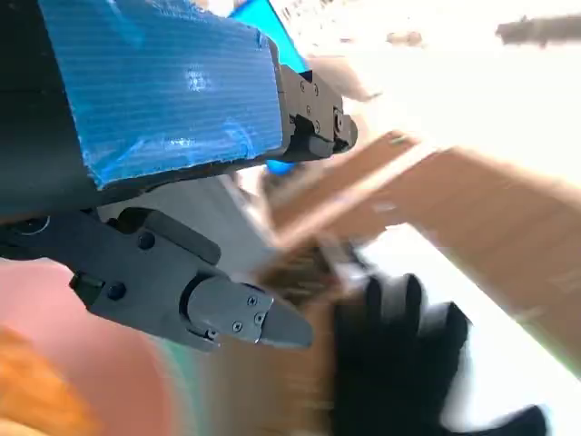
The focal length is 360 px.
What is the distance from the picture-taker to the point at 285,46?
47.43 inches

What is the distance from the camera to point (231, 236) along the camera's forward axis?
3.532 ft

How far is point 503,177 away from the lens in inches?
110.32

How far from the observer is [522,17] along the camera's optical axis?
8.400 feet

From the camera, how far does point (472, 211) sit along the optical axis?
271.3 centimetres

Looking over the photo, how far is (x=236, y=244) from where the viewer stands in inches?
42.74

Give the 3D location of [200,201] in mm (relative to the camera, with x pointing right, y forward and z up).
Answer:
(-256, 1022, 55)

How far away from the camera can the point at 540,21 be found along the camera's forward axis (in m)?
2.462

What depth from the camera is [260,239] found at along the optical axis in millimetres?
1112

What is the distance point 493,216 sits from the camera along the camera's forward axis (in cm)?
255.5
